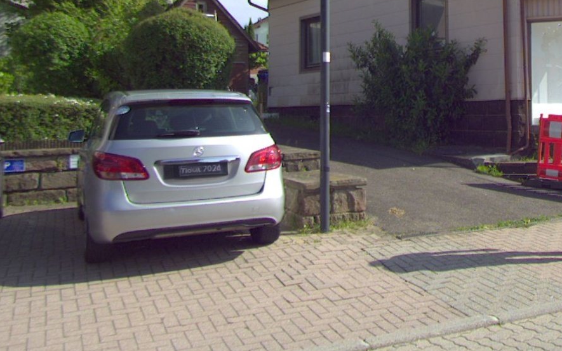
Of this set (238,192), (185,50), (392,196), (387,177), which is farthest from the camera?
(185,50)

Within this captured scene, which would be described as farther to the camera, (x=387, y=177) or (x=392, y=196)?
(x=387, y=177)

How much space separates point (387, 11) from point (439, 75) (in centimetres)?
303

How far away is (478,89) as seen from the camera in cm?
1176

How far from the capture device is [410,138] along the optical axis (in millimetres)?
12447

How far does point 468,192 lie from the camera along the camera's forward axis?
8.70m

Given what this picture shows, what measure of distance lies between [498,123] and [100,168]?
8.08m

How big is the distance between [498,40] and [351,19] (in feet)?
15.5

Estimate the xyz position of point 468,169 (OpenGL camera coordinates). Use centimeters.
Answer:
(319, 8, -1044)

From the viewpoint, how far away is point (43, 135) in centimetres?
1082

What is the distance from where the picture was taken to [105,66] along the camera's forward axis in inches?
593

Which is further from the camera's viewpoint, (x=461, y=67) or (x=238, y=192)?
(x=461, y=67)

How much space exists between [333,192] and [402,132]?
585cm

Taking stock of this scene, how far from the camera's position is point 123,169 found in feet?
18.4

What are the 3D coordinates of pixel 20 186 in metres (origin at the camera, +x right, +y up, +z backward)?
(-3.78, -0.12, -10.34)

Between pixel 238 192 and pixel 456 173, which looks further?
pixel 456 173

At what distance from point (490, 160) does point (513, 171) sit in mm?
456

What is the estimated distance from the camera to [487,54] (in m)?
11.5

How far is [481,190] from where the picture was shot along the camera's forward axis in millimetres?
8942

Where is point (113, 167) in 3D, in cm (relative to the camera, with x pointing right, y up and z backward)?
(-135, 8, -560)

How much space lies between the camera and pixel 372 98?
1308 centimetres

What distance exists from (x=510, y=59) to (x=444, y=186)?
3.43m

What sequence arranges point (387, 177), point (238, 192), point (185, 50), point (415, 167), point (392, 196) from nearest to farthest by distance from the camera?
1. point (238, 192)
2. point (392, 196)
3. point (387, 177)
4. point (415, 167)
5. point (185, 50)
